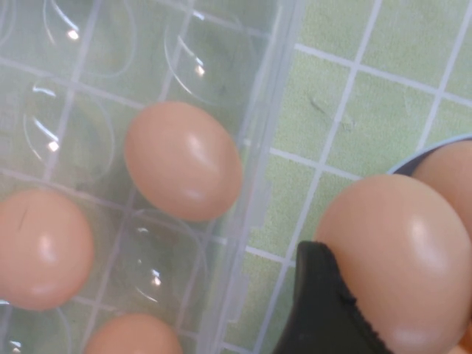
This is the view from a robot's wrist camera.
**What's the minimum gripper opening that fits around the egg at (182, 158)? Give it in centimetres. Roughly is fine. Tell me briefly.**
5 cm, roughly.

